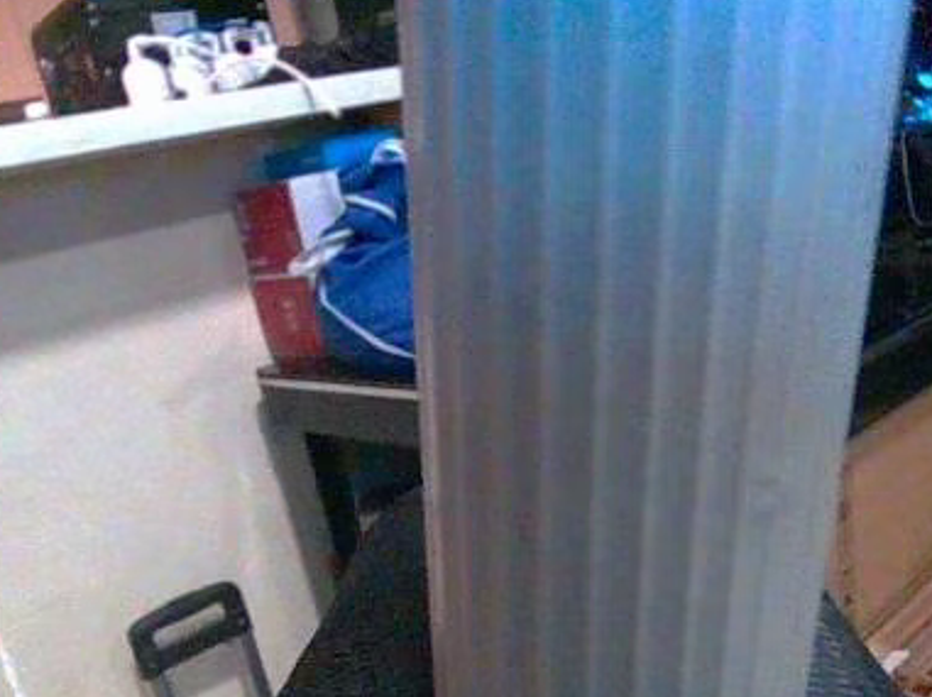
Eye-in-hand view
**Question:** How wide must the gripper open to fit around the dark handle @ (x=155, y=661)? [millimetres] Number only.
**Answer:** 75

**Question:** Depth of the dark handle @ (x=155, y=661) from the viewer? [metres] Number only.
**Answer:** 1.172

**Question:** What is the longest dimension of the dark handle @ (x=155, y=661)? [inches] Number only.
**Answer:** 5.5

